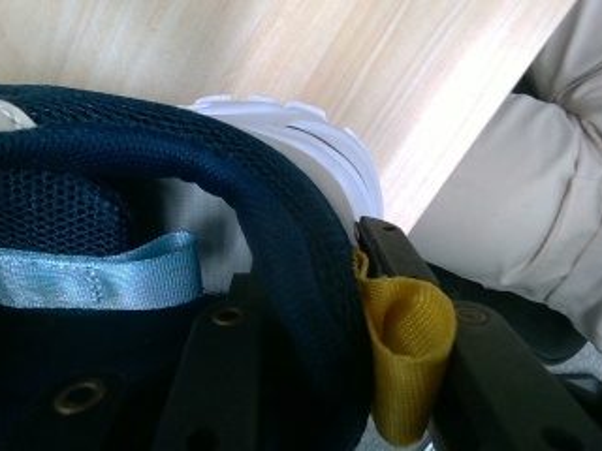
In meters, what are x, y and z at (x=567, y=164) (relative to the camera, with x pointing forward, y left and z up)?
(0.365, -0.235, 0.054)

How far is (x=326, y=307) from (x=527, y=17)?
0.825 ft

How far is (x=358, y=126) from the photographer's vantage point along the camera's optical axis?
0.24m

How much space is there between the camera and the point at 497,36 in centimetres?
24.1

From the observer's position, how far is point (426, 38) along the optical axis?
0.23m

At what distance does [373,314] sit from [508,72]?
9.13 inches

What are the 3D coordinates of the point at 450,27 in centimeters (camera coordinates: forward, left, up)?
(23.5, -8.6, 11.4)

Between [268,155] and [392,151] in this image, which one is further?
[392,151]

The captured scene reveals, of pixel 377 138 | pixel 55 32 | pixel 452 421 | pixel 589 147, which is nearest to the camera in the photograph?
pixel 452 421

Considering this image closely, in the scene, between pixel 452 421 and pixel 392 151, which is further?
pixel 392 151

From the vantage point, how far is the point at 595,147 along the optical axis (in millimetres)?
374

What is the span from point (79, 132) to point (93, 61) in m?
0.17

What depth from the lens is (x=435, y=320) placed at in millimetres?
72

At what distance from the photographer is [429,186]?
0.859 ft

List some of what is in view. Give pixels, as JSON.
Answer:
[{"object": "navy mesh collar", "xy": [138, 149]}]

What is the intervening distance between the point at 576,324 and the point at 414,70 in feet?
1.24

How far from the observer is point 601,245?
1.204ft

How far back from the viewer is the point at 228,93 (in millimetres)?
225
